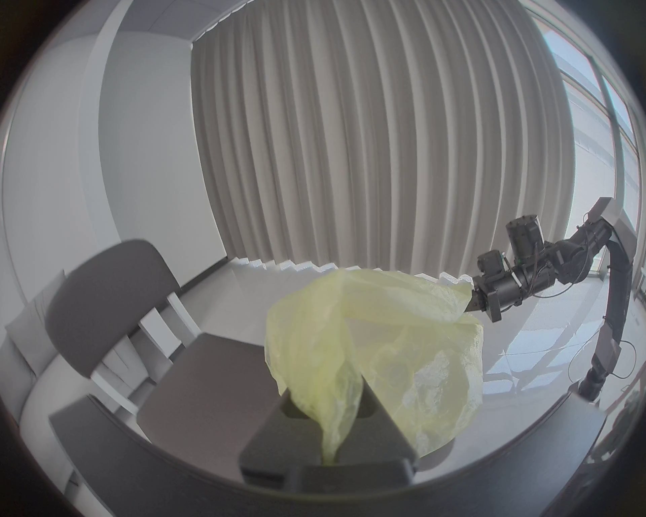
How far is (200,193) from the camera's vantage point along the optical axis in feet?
5.30

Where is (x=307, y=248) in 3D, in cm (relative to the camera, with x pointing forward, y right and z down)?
(159.4, -15.0, -10.1)

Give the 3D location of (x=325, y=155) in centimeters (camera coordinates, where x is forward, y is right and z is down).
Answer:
(112.3, 1.8, -73.7)

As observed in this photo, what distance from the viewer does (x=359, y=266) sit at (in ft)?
4.87

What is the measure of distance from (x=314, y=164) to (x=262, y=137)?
0.53m

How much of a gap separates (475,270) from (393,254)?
2.270 ft

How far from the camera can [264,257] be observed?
5.791ft

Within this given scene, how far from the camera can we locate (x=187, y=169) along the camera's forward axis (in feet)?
4.71

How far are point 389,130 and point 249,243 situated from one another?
63.47 inches

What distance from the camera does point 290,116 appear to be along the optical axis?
3.419 ft

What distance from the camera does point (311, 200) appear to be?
1.33 meters

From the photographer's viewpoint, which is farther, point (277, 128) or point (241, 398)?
point (277, 128)

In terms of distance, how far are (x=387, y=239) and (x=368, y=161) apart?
585 millimetres

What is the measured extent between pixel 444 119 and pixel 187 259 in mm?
2401

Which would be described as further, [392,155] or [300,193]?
[300,193]

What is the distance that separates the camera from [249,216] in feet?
5.14

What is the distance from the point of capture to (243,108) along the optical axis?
111.3 centimetres

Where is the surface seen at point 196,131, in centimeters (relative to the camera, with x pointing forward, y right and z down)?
(133.6, -136.1, -137.9)

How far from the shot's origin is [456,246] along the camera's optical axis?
1.09m

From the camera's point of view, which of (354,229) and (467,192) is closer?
(467,192)

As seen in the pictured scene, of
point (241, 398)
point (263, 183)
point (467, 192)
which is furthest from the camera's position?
point (263, 183)

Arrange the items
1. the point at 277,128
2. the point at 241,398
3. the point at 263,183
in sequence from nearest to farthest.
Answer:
the point at 241,398 < the point at 277,128 < the point at 263,183

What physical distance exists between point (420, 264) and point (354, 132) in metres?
1.11
